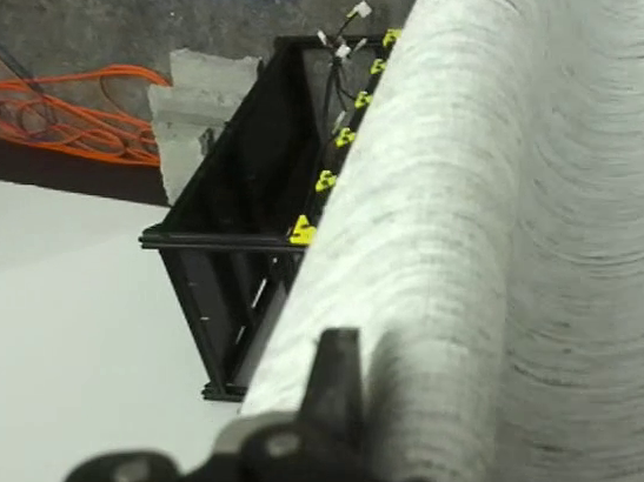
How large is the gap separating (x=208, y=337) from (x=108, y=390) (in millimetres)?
241

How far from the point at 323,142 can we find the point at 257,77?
183mm

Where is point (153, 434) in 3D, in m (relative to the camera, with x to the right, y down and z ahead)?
(-0.272, 0.317, 1.455)

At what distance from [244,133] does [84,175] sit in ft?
1.978

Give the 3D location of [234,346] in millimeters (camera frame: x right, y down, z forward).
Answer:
(-147, 182, 1515)

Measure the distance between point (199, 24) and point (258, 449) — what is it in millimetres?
1734

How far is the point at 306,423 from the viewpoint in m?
0.122

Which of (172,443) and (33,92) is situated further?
(33,92)

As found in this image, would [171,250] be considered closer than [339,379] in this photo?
No

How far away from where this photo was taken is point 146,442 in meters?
1.445

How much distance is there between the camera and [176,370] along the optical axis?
1.550 m

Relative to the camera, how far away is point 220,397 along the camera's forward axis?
1.481 metres

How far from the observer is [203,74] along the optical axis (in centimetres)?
180.5

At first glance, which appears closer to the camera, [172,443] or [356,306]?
[356,306]

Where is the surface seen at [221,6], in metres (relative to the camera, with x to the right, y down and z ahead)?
(-0.192, -0.459, 1.726)

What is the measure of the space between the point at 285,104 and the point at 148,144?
1.480 feet

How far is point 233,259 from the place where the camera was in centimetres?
147.5

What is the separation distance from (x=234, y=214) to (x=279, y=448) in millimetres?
1360

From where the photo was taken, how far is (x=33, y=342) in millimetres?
1630

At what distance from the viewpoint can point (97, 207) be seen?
1903 mm

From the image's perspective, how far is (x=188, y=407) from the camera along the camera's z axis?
1487 mm

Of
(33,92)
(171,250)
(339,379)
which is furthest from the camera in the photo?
(33,92)

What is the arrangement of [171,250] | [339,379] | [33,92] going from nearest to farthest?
[339,379] < [171,250] < [33,92]
